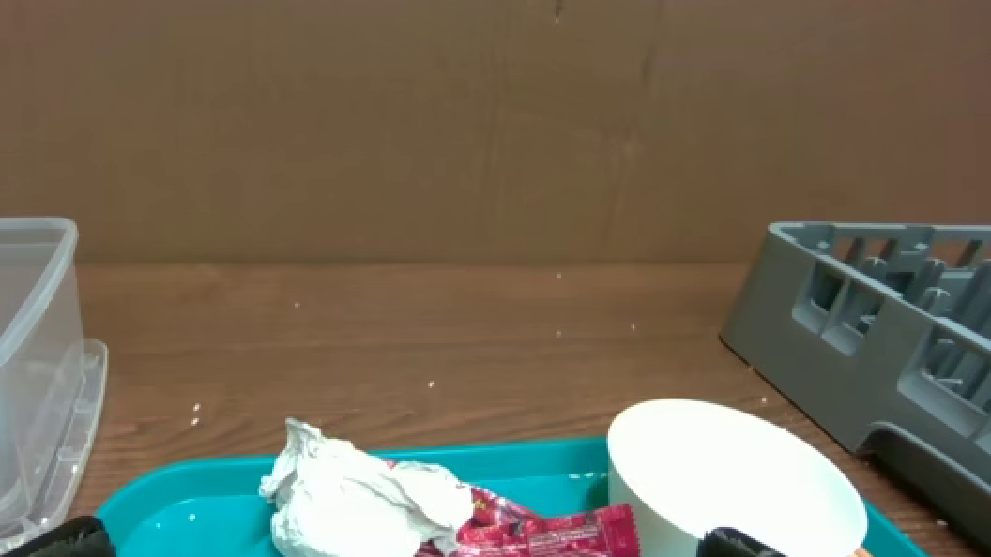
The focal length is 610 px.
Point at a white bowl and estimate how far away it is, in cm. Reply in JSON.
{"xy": [712, 471], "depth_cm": 31.3}
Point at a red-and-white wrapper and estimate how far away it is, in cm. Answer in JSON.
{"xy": [524, 550], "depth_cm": 28.0}
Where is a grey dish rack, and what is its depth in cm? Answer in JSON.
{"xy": [866, 325], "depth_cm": 40.6}
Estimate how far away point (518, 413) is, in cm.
41.7
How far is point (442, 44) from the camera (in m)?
0.531
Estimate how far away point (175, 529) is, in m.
0.305
